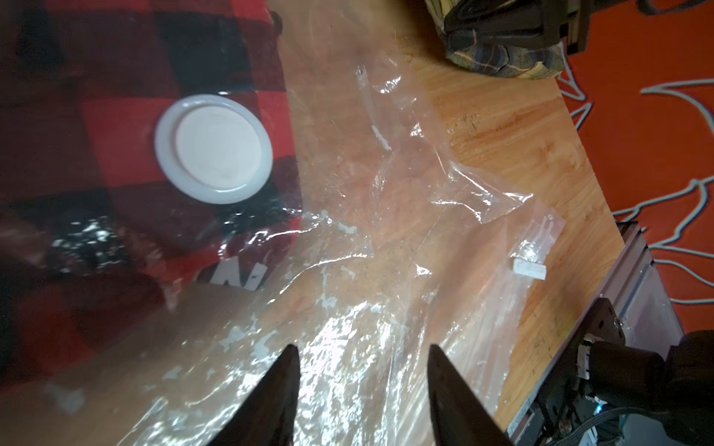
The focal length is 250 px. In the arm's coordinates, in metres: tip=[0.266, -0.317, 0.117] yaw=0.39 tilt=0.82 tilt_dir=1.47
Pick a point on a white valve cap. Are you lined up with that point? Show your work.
White valve cap: pixel (213, 148)
Where the gripper would land if lowered straight down: (300, 321)
Gap right in the image ≈ -0.061 m
Gap up in the image ≈ 0.088 m
Image right, in the arm's axes = (cos(yaw), sin(yaw)) = (cos(0.39), sin(0.39)) = (0.925, 0.380)
Image up, in the arm's axes = (-sin(yaw), cos(yaw)) = (-0.380, 0.925)
Move = gap right × image right + gap up × image up = -0.061 × (0.925, 0.380) + 0.088 × (-0.380, 0.925) = (-0.090, 0.058) m
New position = tip + move = (0.266, -0.317) + (-0.090, 0.058) = (0.176, -0.259) m
Distance to move = √((-0.090)² + 0.058²) = 0.107 m
Lined up (within 0.02 m)? 0.107 ≥ 0.02, so no
